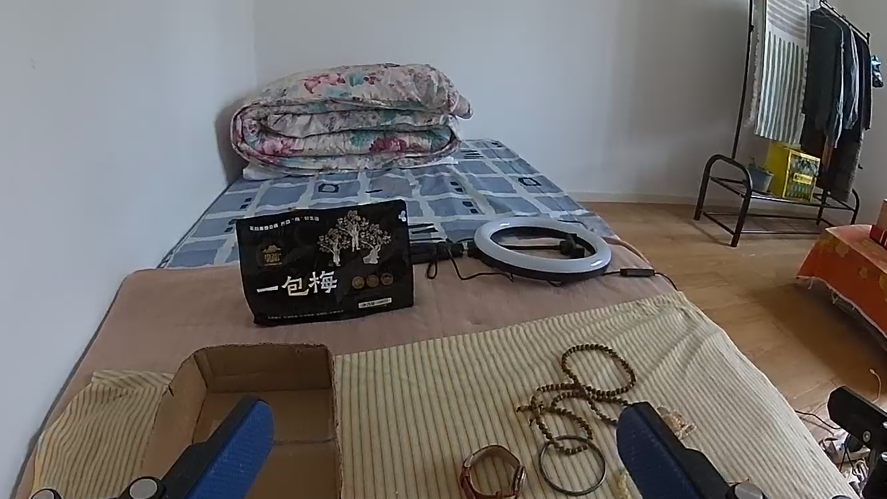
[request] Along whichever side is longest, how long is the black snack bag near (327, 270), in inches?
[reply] ~9.3 in
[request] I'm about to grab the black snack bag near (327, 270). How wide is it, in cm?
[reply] ~15.2 cm
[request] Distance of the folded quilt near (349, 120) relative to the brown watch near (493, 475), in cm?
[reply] ~110.6 cm
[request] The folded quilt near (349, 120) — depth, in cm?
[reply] ~116.8 cm
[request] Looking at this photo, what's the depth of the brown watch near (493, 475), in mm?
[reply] ~355 mm
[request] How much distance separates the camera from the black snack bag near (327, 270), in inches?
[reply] ~21.5 in
